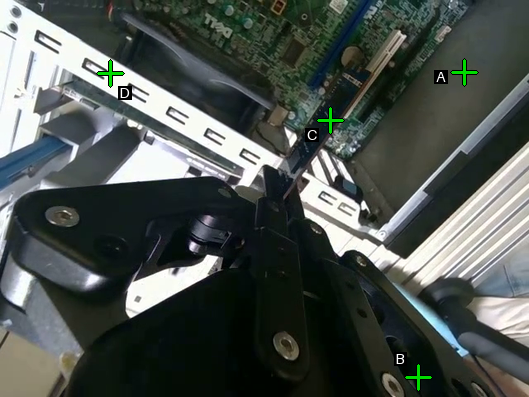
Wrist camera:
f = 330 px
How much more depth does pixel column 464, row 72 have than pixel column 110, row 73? 3.8 inches.
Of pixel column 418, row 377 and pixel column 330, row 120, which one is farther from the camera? My answer is pixel column 330, row 120.
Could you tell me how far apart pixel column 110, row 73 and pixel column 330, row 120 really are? It's about 4.3 inches.
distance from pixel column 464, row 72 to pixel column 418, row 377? Best guess: 10.1 inches.
